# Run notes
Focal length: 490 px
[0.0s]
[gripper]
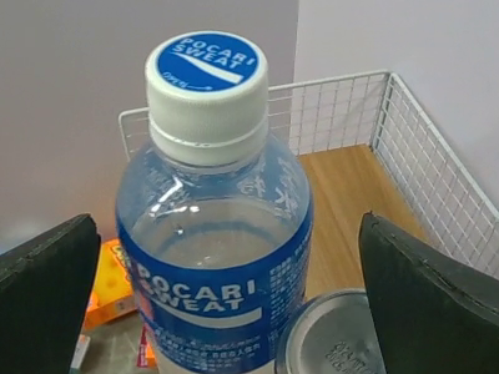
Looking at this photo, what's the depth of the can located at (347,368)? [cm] Its depth is about 14cm.
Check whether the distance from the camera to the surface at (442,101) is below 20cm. No.
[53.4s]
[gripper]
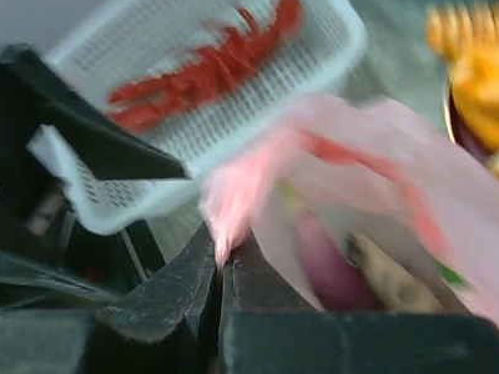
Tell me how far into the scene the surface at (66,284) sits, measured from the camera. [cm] Around 24cm.
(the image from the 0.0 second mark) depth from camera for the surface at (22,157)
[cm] Its depth is about 61cm.
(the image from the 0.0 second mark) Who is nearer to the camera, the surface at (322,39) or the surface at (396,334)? Should be the surface at (396,334).
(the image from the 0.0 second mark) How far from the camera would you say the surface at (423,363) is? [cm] That's 10cm.
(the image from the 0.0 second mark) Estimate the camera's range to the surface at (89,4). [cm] Approximately 48cm.
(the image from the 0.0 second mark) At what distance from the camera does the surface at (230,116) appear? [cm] Estimated at 11cm.
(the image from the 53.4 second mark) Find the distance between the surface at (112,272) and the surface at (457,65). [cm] ~45cm
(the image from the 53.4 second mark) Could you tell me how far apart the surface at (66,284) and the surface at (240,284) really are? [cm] Looks like 17cm.
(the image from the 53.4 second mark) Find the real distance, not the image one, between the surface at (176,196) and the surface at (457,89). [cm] Looks like 30cm.
